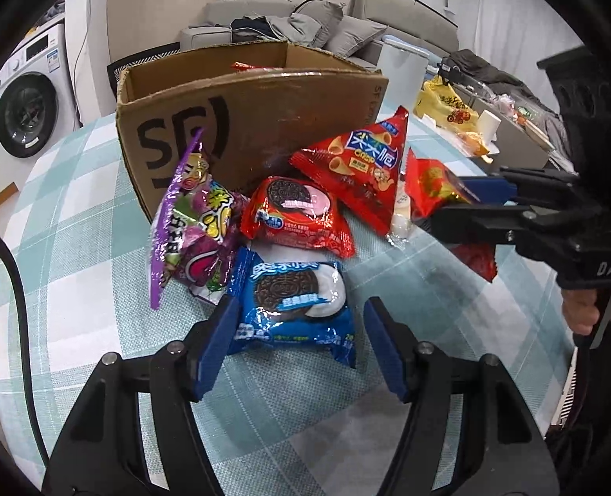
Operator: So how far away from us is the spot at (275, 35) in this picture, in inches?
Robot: 48.0 in
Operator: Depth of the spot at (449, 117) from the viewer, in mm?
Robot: 800 mm
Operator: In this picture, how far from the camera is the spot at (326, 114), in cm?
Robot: 21.0 cm
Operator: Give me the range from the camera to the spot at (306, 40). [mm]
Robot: 1328 mm
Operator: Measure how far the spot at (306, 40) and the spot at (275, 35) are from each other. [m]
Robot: 0.260 m
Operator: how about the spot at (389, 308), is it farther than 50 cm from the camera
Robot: no
